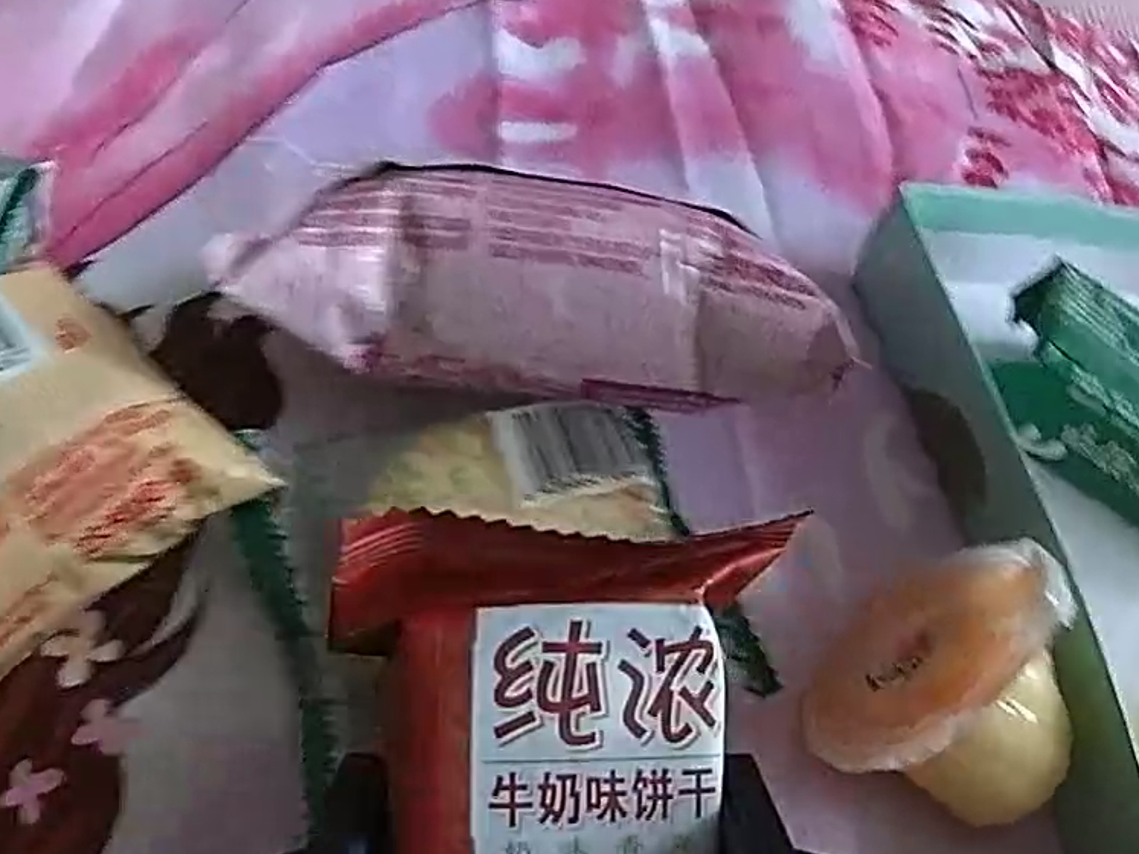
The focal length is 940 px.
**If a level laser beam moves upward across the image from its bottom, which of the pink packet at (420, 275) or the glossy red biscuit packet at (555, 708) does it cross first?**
The glossy red biscuit packet.

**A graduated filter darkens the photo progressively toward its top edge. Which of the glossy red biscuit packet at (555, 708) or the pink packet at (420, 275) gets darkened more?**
The pink packet.

